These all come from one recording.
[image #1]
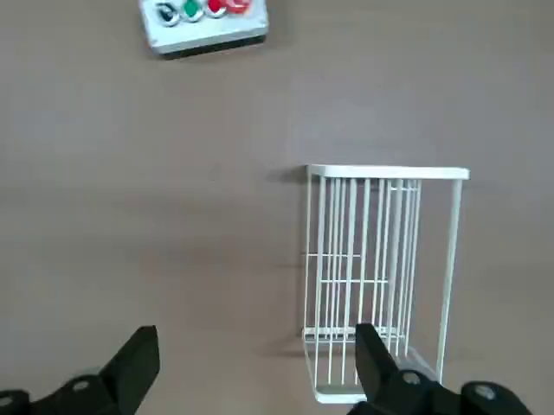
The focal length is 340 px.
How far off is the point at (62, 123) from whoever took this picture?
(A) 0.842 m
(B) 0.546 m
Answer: B
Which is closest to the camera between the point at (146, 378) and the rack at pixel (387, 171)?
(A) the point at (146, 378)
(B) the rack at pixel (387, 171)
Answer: A
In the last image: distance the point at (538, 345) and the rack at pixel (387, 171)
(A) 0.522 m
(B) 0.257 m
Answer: A
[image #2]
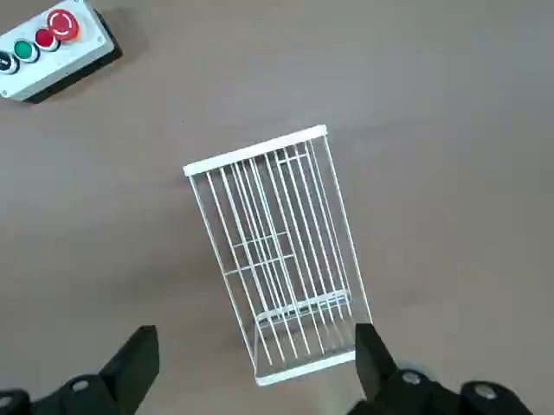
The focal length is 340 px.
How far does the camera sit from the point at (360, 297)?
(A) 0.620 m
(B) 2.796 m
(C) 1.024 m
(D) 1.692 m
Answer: A
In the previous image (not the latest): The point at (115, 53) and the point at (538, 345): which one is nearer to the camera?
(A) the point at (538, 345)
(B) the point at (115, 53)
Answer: B
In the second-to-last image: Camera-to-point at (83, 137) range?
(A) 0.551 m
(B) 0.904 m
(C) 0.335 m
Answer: A
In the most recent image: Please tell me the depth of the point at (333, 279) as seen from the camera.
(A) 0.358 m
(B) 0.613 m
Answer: B
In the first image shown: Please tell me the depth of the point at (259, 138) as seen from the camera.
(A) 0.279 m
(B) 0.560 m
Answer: B
